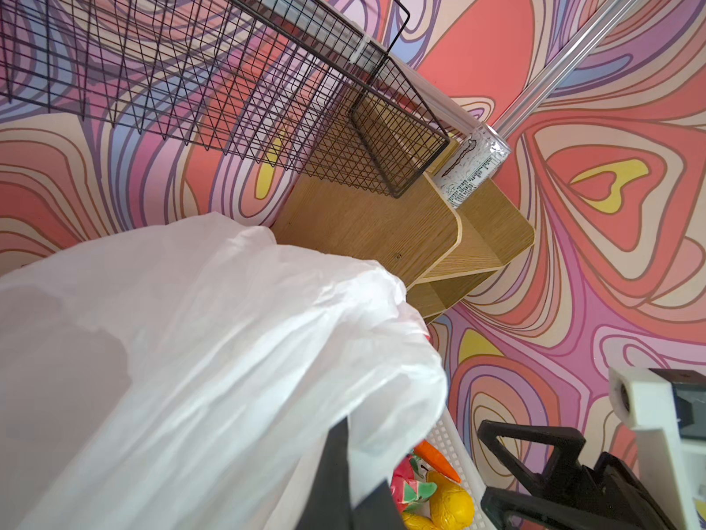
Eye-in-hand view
Q: Is the spot at 93,190 or is the spot at 577,215 the farther one from the camera?
A: spot at 577,215
Q: How far do you reckon the spot at 577,215 is from the spot at 13,17 in inches?
A: 31.9
Q: how far away is the spot at 687,259 from the camera in this shot
[inches]
A: 19.1
